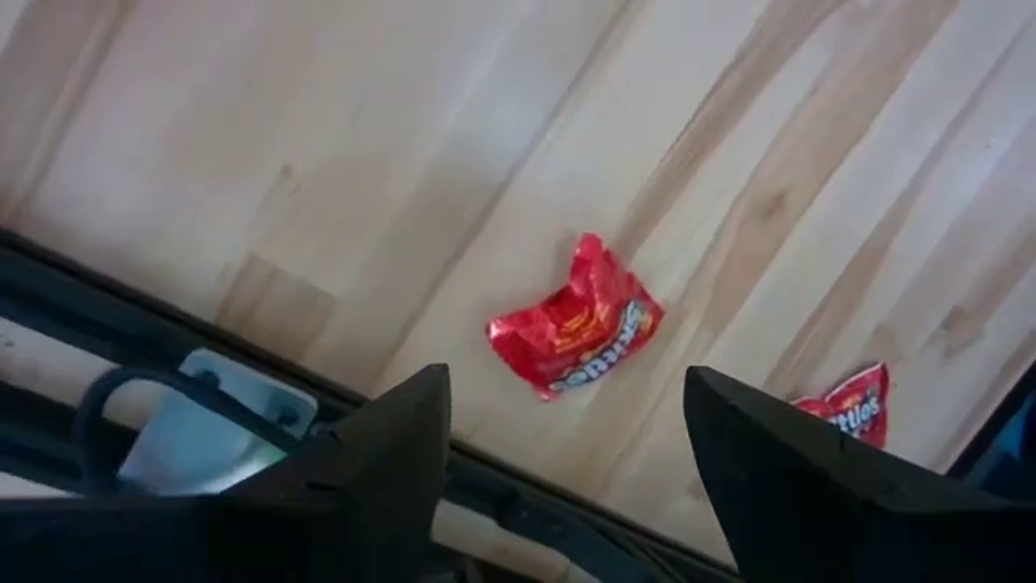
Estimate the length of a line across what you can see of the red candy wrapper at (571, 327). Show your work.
True span ≈ 6.8 cm
Edge pixels: (520, 376), (631, 273)
Span in pixels = √((631 - 520)² + (376 - 273)²) = 151 px
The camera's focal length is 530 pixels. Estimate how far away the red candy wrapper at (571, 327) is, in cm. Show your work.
Depth = focal length · true span / span in pixels = 530 · 6.8 / 151 = 23.9 cm
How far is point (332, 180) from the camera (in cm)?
20.7
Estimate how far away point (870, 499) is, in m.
0.06
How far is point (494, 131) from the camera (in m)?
0.22
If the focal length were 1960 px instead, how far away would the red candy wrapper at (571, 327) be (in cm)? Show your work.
Depth = focal length · true span / span in pixels = 1960 · 6.8 / 151 = 88.3 cm
